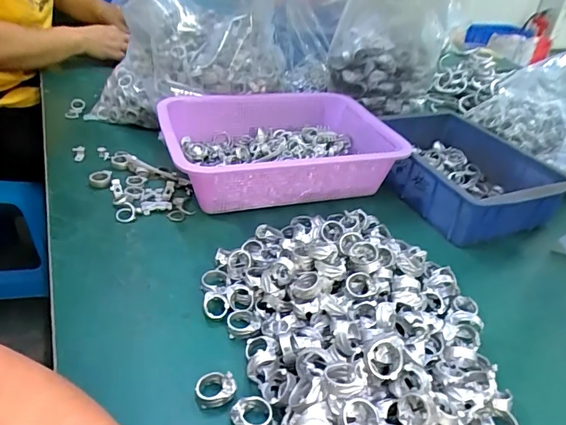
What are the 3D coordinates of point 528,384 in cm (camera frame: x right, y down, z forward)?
(21.2, 14.8, 37.3)

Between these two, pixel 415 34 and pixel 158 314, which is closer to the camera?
pixel 158 314

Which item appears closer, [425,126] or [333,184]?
[333,184]

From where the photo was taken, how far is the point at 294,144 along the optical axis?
24.18 inches

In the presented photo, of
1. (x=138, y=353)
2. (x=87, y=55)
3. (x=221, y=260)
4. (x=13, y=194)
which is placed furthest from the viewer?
(x=13, y=194)

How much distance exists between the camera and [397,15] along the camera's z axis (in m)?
0.75

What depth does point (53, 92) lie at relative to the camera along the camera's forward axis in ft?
2.49

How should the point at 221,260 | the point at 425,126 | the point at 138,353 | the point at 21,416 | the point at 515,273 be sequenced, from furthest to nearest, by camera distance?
1. the point at 425,126
2. the point at 515,273
3. the point at 221,260
4. the point at 138,353
5. the point at 21,416

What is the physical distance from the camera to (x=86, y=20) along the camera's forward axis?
91.6cm

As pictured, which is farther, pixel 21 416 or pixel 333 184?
pixel 333 184

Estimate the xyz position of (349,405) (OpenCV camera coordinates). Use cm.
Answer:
(4.3, 12.6, 28.2)

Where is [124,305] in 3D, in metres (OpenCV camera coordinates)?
(-0.147, 0.086, 0.400)

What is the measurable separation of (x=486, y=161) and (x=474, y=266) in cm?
22.7

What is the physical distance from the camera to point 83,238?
0.47 m

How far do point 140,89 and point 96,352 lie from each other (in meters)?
0.43

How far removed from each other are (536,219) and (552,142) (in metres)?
0.16

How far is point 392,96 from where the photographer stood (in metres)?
0.72

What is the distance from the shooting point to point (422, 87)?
738mm

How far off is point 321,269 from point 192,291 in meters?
0.12

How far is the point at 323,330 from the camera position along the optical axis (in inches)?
14.62

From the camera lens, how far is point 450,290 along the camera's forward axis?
43.1cm

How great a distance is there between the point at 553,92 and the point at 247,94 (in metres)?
0.48

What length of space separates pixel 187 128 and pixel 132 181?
156 mm
